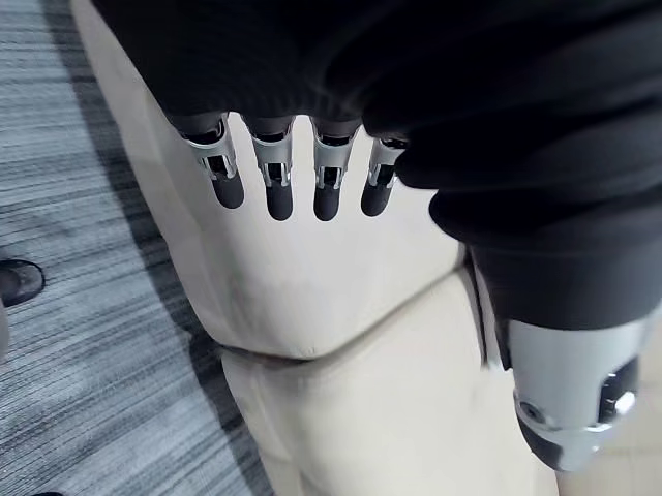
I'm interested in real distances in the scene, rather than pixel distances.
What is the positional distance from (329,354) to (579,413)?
1.072 ft

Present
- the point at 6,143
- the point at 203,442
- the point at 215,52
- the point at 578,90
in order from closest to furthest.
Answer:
the point at 578,90 < the point at 215,52 < the point at 6,143 < the point at 203,442

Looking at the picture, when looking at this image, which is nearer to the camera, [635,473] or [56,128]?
[56,128]

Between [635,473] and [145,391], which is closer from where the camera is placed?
[145,391]

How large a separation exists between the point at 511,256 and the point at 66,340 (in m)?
0.670

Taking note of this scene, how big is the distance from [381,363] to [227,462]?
50.2 centimetres

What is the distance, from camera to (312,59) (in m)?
0.064

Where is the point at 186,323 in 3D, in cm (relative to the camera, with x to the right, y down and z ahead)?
(-30.7, 13.5, 63.1)

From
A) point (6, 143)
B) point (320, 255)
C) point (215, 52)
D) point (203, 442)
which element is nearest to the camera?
point (215, 52)

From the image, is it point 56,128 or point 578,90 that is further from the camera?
point 56,128

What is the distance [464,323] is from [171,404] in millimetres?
580

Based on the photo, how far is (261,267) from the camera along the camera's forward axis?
345 mm

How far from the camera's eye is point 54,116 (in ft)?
1.672

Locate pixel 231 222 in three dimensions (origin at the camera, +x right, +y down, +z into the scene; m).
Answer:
(-0.116, -0.037, 0.336)

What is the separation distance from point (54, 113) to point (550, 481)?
1.435 metres

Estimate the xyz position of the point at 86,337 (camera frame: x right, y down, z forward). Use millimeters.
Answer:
(-424, 135, 526)

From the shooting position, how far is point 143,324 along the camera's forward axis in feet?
1.897

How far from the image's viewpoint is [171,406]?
613 mm

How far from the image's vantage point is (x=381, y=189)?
154mm

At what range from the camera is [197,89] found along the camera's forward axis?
0.255 ft

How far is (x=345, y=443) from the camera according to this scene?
41.7 centimetres

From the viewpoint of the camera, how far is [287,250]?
33.6cm

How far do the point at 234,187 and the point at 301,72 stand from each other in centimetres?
9.7
